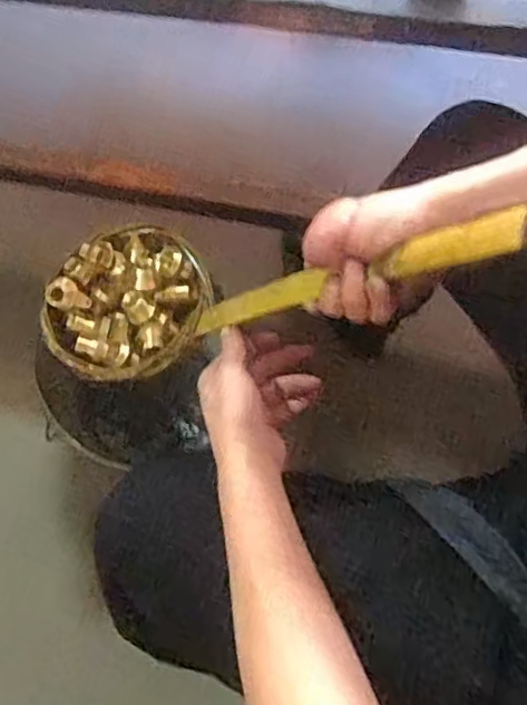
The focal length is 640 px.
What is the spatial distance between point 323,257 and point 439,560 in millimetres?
233

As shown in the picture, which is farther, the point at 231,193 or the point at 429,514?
the point at 231,193

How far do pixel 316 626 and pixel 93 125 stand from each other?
1174 mm

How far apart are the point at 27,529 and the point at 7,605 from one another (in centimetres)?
15.0

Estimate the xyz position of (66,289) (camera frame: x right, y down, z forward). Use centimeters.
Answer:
(-19.4, -6.2, 61.0)

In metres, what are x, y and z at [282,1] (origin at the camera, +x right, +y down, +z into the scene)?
(0.017, -0.282, 0.476)

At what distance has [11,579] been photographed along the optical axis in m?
1.356

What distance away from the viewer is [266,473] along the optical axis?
48.0 centimetres

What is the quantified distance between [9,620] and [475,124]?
1.195 meters

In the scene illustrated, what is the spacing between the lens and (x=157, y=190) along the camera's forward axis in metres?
0.954

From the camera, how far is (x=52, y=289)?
0.608 meters

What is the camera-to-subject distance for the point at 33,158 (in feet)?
3.057

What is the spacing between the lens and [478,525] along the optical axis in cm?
49.7

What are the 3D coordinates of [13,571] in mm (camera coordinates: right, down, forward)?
(-508, 414, 1365)

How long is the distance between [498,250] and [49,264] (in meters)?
0.886

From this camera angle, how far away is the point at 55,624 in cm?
134.8

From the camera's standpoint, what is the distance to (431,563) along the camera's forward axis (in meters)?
0.523

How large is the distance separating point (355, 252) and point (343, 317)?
0.159 feet

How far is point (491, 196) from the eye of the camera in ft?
1.327
